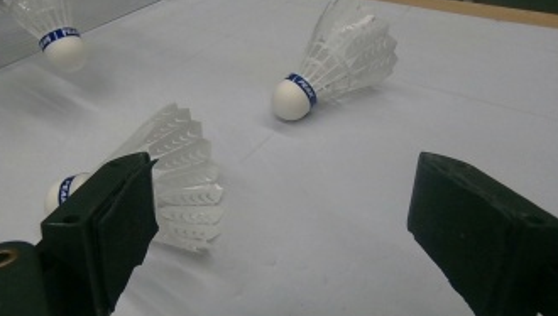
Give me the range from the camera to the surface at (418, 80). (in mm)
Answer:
272 mm
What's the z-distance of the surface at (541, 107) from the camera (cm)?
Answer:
24.2 cm
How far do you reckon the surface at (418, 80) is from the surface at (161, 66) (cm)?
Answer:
19.9 cm
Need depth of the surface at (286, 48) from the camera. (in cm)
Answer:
31.9 cm
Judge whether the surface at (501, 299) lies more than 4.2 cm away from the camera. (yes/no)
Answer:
Yes
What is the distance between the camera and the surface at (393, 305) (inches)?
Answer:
5.7 in
